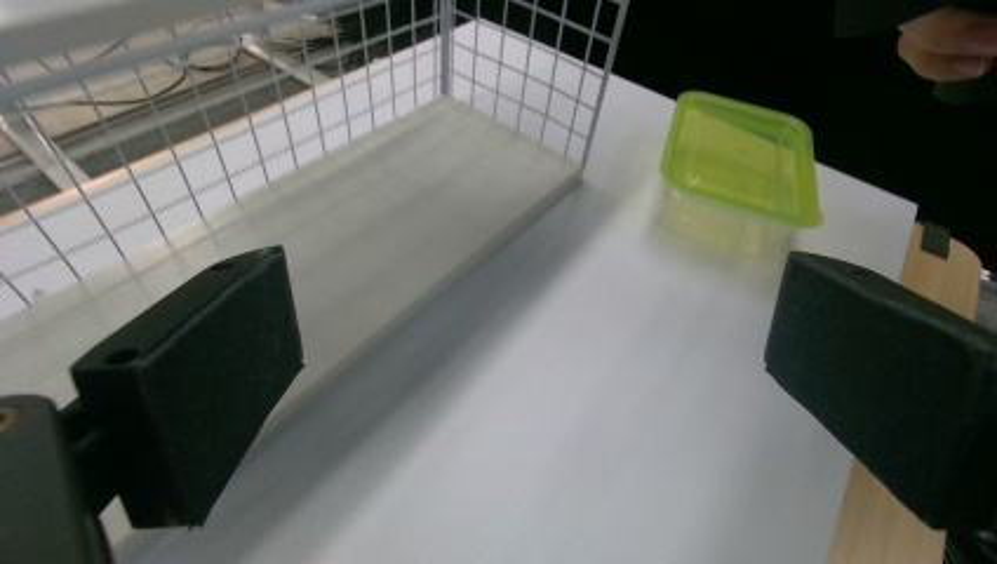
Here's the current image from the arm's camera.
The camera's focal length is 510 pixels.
Measured side to side, is the green tray at (744, 158) larger than 20 cm? -> no
